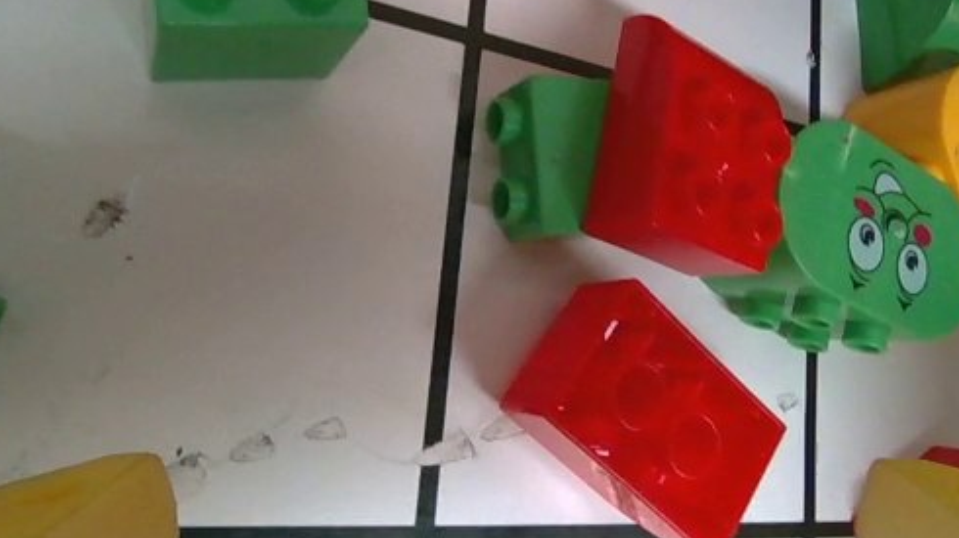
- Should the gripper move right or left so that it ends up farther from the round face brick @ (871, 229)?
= left
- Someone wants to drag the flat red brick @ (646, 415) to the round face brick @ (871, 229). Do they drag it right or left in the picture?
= right
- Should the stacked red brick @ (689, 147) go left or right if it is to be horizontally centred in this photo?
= left
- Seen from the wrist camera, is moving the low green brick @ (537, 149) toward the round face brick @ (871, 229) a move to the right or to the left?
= right
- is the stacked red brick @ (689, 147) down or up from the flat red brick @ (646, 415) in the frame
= up
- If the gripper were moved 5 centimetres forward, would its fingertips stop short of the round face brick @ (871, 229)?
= Yes.
